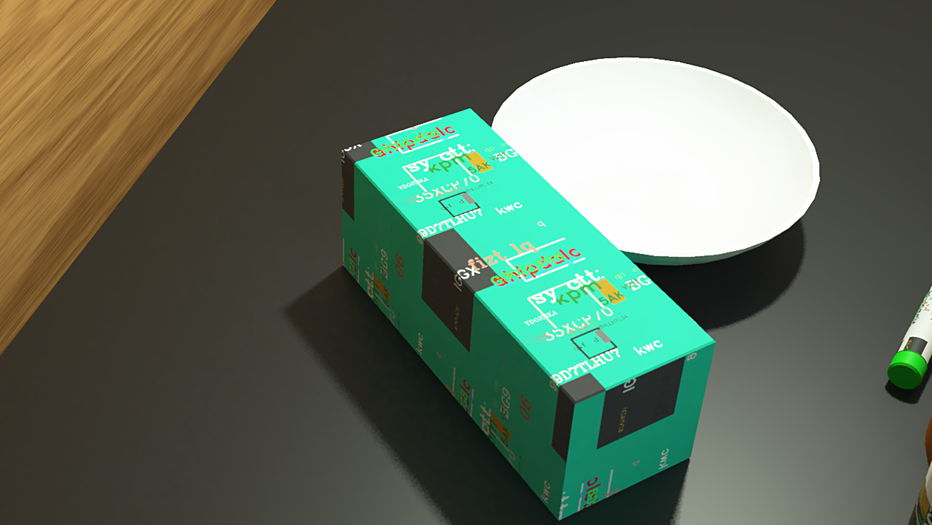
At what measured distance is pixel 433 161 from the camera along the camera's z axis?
0.700 metres

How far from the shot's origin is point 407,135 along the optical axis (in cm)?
71.4

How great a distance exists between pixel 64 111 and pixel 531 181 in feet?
1.459

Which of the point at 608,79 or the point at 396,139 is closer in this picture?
the point at 396,139

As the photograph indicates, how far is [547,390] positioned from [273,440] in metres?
0.133

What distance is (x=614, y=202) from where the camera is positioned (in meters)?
0.794

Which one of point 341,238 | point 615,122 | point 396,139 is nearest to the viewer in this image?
point 396,139

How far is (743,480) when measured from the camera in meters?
0.657

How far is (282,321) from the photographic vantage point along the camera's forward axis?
0.718 meters

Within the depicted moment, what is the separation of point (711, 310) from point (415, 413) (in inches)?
6.39

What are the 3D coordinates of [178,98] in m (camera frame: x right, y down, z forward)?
(-0.228, -0.130, 1.196)

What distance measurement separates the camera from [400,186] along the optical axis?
685mm

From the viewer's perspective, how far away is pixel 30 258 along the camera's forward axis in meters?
1.015

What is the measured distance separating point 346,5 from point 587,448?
0.418 metres

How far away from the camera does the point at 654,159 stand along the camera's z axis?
0.824 meters

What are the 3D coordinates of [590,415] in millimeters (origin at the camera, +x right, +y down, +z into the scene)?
(49, 61, 599)

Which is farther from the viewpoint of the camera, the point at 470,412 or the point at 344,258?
the point at 344,258
